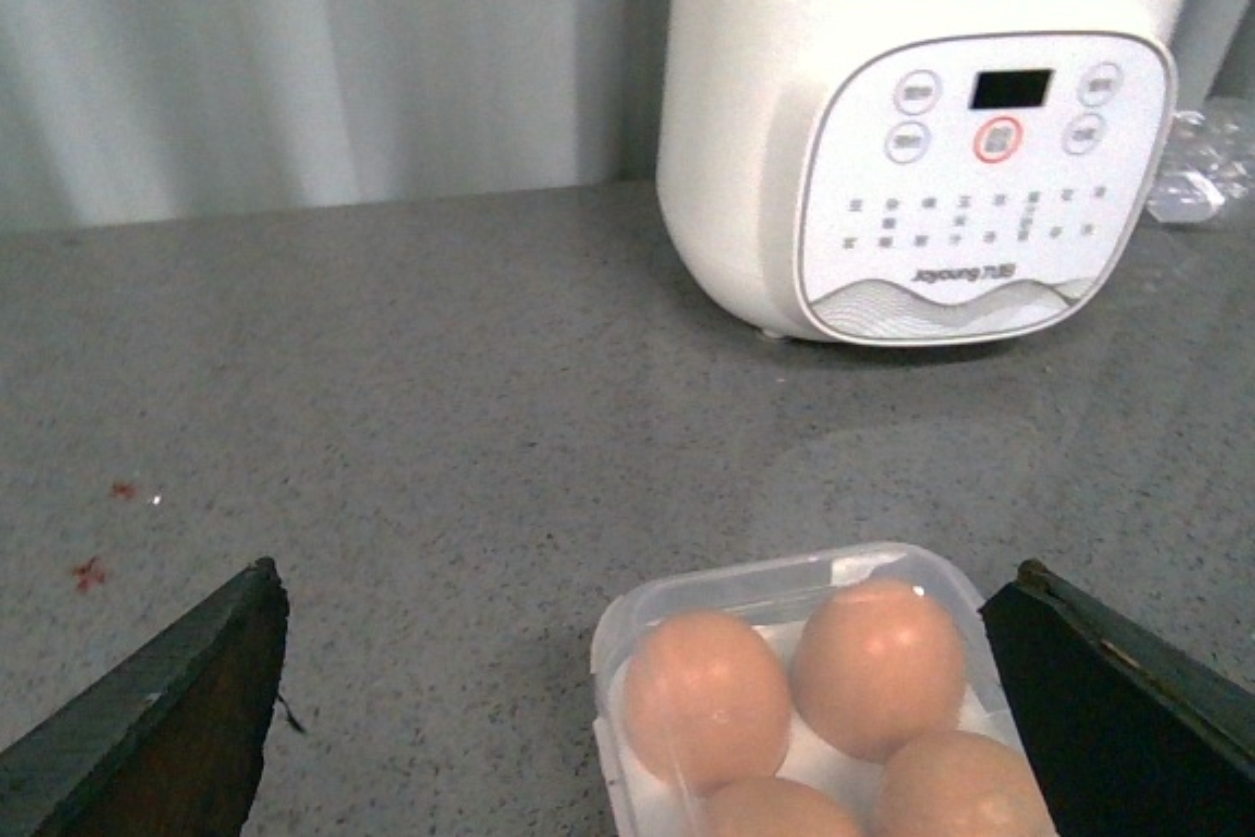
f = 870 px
[request] Give me the width of the egg at (879, 657), please. In millimeters, please. No need to be exact.
[reply] 42 millimeters.
[request] Report the depth value at the egg at (879, 657). In millimeters, please. No need to be exact.
[reply] 203 millimeters.
